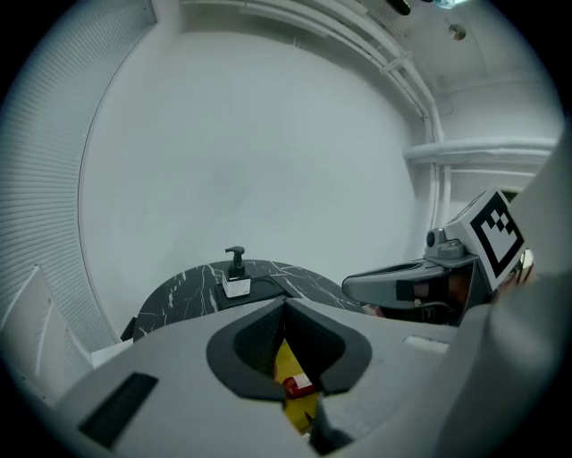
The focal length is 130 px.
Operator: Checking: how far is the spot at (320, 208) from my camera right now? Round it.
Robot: about 102cm
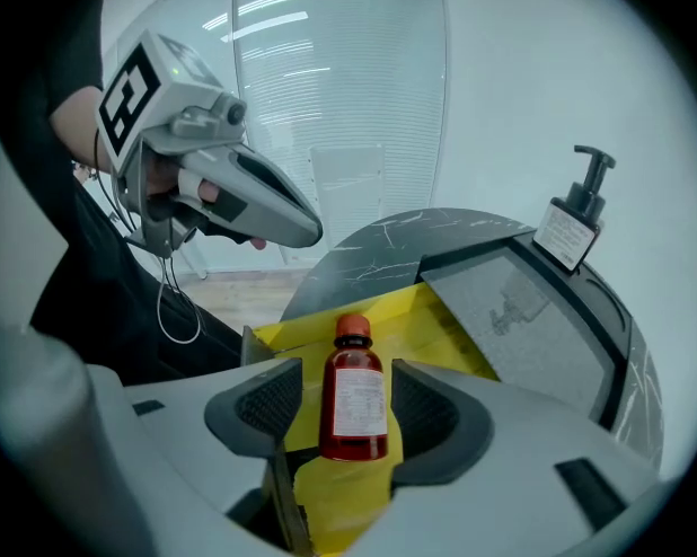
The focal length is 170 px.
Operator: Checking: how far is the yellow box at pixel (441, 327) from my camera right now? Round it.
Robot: about 16cm
